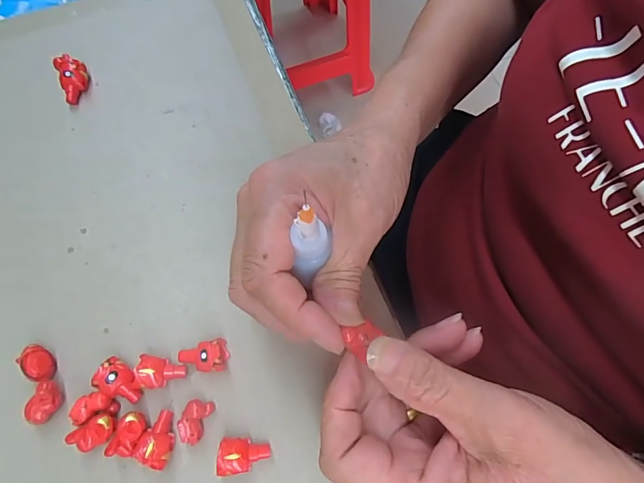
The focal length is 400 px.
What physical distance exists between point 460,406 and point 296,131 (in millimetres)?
202

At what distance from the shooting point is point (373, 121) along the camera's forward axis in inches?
8.18

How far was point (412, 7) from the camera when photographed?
5.068ft

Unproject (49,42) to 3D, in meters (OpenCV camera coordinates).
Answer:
(-0.202, -0.147, 0.299)

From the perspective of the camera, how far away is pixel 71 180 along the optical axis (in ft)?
0.845

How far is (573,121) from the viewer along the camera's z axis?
6.89 inches

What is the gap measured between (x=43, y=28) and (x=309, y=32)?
1.103m

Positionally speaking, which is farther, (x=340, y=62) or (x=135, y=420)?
(x=340, y=62)

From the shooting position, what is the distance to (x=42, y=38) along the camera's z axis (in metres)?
0.301

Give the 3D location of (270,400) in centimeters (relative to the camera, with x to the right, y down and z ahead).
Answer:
(-2.8, 8.6, 21.7)

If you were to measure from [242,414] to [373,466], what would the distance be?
0.085 meters

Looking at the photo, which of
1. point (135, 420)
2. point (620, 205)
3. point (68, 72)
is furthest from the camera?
point (68, 72)

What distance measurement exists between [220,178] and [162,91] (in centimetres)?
8.4

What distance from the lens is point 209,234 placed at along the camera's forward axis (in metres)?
0.243

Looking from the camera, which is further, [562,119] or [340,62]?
[340,62]

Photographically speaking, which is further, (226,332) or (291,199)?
(226,332)

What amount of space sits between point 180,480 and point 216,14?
0.317m

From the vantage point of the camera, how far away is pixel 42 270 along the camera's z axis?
9.28 inches

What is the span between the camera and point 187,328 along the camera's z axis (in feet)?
0.740

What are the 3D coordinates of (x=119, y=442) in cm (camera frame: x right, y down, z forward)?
(-10.0, 9.9, 19.8)

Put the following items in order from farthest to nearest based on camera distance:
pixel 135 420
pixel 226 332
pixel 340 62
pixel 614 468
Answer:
1. pixel 340 62
2. pixel 226 332
3. pixel 135 420
4. pixel 614 468

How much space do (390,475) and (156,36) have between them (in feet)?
1.068

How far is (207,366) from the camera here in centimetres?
21.0
